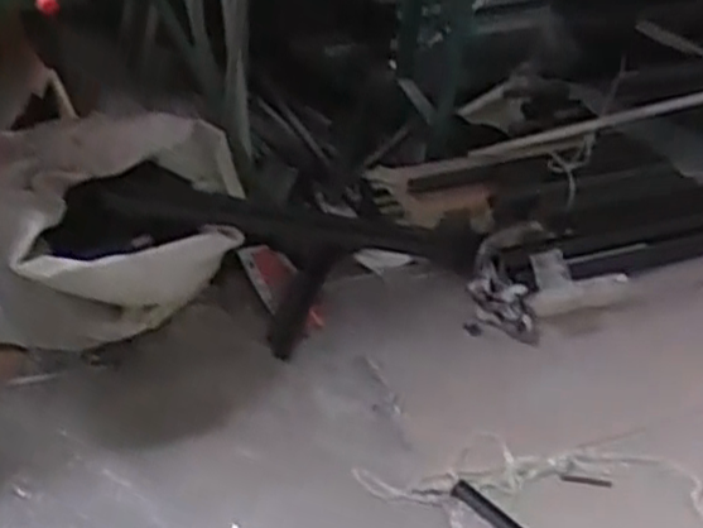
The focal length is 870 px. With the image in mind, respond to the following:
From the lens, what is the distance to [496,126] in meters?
2.25

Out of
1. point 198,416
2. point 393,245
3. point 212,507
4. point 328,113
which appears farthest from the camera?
point 328,113

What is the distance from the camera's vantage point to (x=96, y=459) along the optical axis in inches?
61.86

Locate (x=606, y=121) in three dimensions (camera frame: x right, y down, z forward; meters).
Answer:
(0.622, -0.347, 2.129)

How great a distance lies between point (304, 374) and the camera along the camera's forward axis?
1682mm

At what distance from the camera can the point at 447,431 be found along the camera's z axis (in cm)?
163.9

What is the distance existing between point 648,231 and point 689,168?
24.5 cm

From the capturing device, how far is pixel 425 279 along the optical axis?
189.5 centimetres

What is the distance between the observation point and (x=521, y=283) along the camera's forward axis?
1867 millimetres

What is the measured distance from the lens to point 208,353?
171.7 cm

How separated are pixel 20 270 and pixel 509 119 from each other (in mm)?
1252

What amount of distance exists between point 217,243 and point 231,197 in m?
0.18

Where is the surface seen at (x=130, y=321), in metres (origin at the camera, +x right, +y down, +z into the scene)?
(-0.410, 0.107, 1.617)

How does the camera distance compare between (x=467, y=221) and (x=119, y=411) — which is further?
(x=467, y=221)

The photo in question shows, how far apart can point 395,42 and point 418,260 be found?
65.8cm

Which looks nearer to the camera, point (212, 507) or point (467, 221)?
point (212, 507)

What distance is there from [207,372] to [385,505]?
1.442 feet

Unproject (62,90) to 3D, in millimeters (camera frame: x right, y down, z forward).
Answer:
(-696, -418, 2097)

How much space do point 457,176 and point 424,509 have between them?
31.04 inches

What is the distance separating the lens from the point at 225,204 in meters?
1.78

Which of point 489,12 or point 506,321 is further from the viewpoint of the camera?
point 489,12

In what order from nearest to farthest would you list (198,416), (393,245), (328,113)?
(198,416), (393,245), (328,113)

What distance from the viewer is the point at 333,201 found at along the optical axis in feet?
6.54
